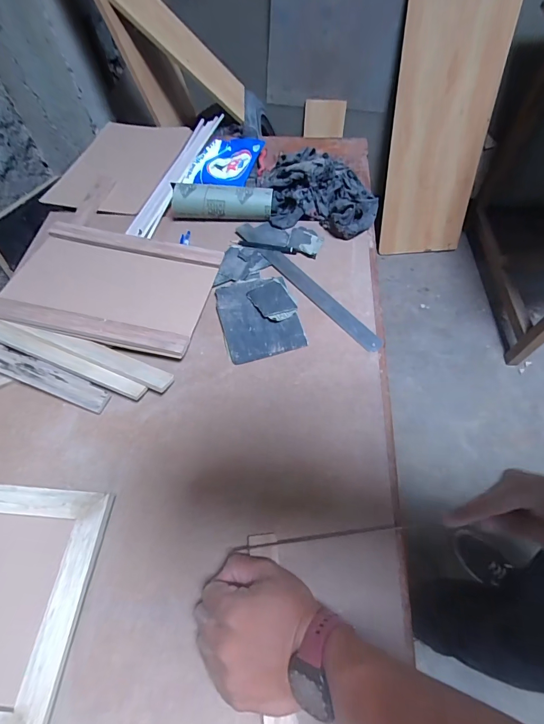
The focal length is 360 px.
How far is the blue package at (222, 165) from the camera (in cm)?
71.4
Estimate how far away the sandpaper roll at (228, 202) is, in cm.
62.4
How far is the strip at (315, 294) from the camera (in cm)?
55.1
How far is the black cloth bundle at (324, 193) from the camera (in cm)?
65.6
